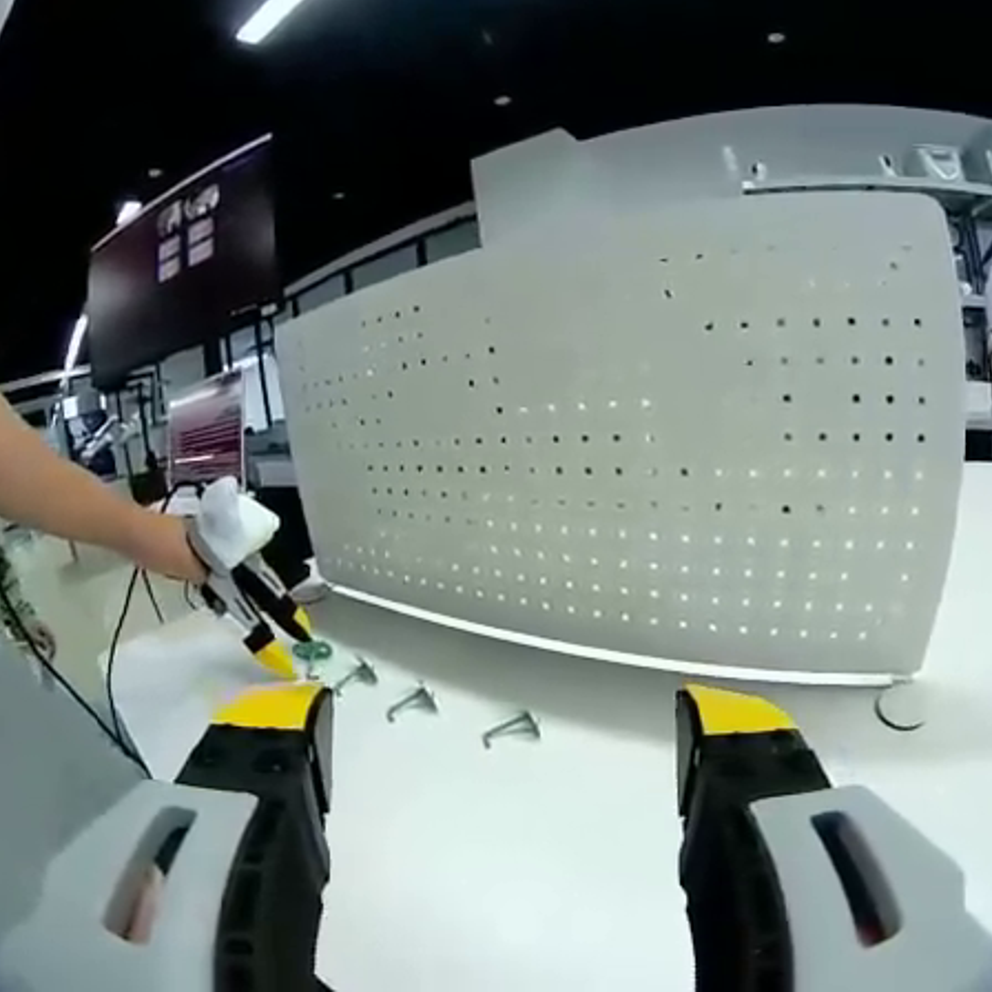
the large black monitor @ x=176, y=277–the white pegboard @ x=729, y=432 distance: 93 centimetres
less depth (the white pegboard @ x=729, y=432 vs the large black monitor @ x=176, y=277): the white pegboard
